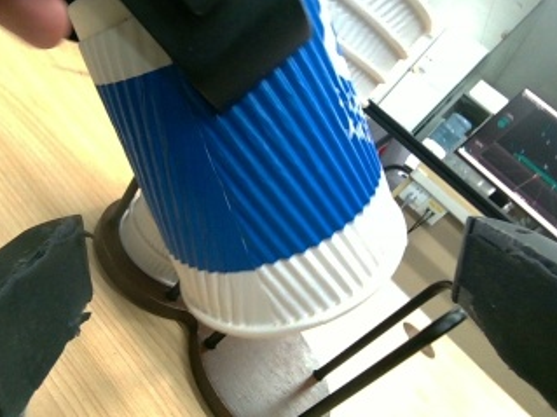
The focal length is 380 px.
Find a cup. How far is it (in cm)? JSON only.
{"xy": [255, 182], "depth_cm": 7.7}
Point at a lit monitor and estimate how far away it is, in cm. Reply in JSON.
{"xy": [542, 163], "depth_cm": 157.4}
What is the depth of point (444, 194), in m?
1.437
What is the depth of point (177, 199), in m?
0.083
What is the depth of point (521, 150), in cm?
159.9
